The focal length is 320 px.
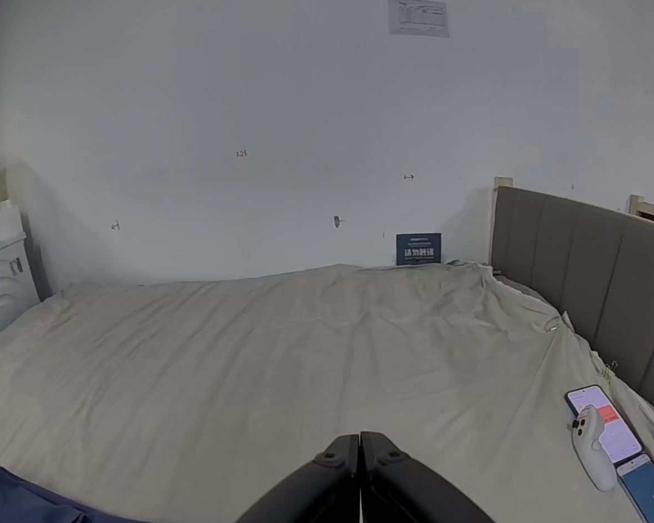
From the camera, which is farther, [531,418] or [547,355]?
[547,355]

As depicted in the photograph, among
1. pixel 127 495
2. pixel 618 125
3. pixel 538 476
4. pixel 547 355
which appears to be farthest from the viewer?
pixel 618 125

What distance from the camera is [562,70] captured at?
0.925 metres

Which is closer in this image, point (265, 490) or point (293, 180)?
point (265, 490)

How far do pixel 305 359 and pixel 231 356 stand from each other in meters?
0.169

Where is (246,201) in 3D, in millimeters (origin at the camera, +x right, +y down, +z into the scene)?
(-310, -233, 1188)

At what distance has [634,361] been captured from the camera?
35.1 cm

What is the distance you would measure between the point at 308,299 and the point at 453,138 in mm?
791

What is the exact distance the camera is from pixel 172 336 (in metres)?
0.757

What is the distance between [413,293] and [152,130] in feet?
3.868

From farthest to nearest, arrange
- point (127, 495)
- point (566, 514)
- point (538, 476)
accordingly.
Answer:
point (127, 495), point (538, 476), point (566, 514)

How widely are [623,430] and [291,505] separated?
1.829 ft

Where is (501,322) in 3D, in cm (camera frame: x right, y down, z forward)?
(41.0, 13.7, 65.7)

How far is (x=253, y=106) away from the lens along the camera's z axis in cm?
108.7

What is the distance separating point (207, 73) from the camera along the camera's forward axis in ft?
3.445

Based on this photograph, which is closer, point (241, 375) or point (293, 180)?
point (241, 375)

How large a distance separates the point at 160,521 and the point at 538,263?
3.207 ft

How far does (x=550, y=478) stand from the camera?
278 millimetres

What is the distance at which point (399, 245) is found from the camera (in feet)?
3.950

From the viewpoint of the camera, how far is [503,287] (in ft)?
2.631

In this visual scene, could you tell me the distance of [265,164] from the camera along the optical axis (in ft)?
3.762

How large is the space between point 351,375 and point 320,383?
61 mm

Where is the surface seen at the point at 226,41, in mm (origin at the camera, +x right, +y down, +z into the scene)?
(-403, -847, 1009)
